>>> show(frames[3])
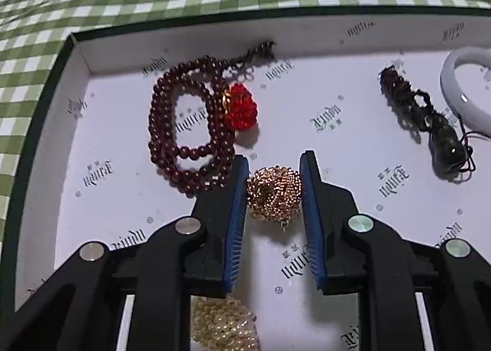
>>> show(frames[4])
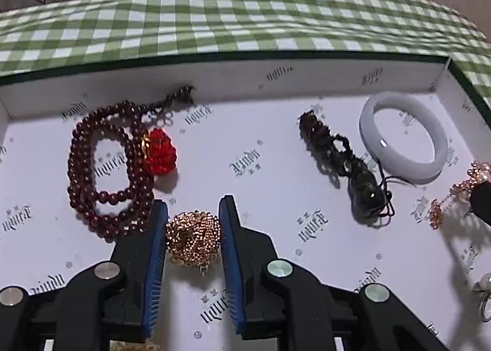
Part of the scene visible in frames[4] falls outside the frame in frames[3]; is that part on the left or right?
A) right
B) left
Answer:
A)
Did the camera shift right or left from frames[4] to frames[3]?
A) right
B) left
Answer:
B)
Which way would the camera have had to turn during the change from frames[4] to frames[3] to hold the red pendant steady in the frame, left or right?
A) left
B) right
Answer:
B)
